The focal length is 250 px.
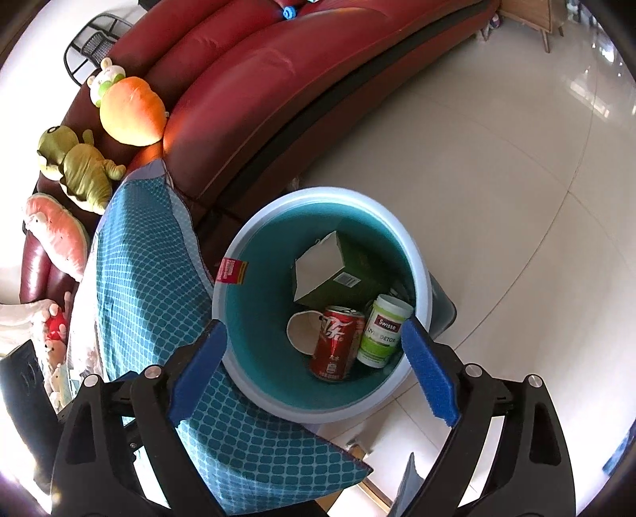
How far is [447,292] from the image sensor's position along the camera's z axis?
0.530 meters

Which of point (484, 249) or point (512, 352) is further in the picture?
point (484, 249)

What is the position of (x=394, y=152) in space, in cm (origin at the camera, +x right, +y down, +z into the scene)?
(25.4, -33.0, 69.4)

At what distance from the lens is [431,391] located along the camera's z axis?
2.87 inches

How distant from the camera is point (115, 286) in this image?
30.6 cm

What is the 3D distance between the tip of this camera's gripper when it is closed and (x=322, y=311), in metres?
0.217

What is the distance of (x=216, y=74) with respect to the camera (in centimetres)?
55.0

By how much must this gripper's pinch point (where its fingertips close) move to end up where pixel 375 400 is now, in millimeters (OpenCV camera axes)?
(47, 77, 36)

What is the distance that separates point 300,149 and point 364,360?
0.546 metres

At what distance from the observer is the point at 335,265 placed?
0.289 m

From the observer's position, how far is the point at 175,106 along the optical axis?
644 millimetres

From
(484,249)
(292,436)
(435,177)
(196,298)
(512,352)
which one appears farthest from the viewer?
(435,177)

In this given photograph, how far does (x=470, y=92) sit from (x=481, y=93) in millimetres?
47

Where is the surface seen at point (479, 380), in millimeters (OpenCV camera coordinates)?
(57, 42, 62)

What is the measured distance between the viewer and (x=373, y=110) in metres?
0.772

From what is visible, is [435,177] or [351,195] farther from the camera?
[435,177]

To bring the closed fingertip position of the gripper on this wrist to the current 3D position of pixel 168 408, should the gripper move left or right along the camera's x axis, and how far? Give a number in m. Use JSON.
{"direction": "left", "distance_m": 0.046}

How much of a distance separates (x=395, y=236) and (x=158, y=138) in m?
0.876

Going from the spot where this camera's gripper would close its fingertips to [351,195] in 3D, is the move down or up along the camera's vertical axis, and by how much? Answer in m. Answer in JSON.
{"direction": "up", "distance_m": 0.094}

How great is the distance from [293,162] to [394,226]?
519mm

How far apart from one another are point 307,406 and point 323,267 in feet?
0.538

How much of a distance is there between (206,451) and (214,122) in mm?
593

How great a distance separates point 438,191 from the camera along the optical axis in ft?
1.983

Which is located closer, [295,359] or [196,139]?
[295,359]

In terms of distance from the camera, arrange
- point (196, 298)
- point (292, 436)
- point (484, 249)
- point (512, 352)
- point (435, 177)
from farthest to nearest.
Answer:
point (435, 177) → point (484, 249) → point (512, 352) → point (196, 298) → point (292, 436)

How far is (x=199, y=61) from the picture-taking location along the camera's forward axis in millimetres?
633

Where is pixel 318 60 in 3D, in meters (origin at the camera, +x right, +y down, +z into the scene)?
(0.010, -0.447, 0.426)
